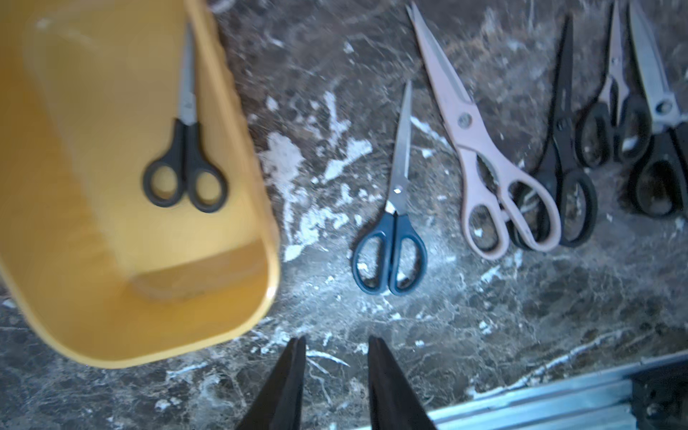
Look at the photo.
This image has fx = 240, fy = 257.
Give me the direct distance from pixel (308,371) to the yellow storage box @ (92,297).
Options: 19.2 centimetres | 37.0 centimetres
Answer: 19.2 centimetres
What distance is the yellow storage box @ (92,297) from the camera at?
Options: 18.9 centimetres | 31.8 centimetres
Answer: 18.9 centimetres
Estimate the camera's range to pixel (516,240).
Options: 21.1 centimetres | 9.7 centimetres
Answer: 21.1 centimetres
For this image, is the camera closer to pixel (308,371) or not, when compared with pixel (357,64)?
Options: Yes | No
Answer: No
Work out how far pixel (614,114) is from pixel (357,64).
Options: 31.9 centimetres | 21.8 centimetres
Answer: 21.8 centimetres
distance camera pixel (614,114)
Options: 11.9 centimetres | 7.1 centimetres | 33.7 centimetres | 20.1 centimetres
Answer: 20.1 centimetres
Give me the depth of pixel (151,262).
Options: 21.3 centimetres | 10.0 centimetres
Answer: 21.3 centimetres
Depth estimate for pixel (381,171), please.
Options: 5.1 centimetres | 20.4 centimetres | 40.6 centimetres | 10.2 centimetres
Answer: 20.4 centimetres
